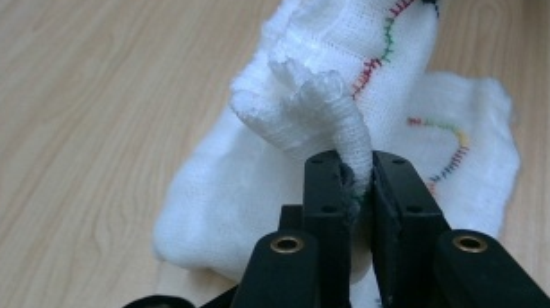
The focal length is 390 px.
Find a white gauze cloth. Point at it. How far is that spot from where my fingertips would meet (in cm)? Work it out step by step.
Where the fingertips would meet: pixel (345, 178), depth ≈ 10.8 cm
White gauze cloth: pixel (334, 90), depth ≈ 9.9 cm
Ahead = object depth − fingertip depth = 9.9 − 10.8 = -0.9 cm
Right of the fingertips ≈ -0.3 cm
Down from the fingertips ≈ -2.2 cm
Distance = √(ahead² + right² + down²) = √((-0.9)² + (-0.3)² + (-2.2)²) = 2.4 cm
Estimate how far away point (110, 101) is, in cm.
23.0
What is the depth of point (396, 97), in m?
0.127
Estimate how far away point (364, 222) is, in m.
0.104
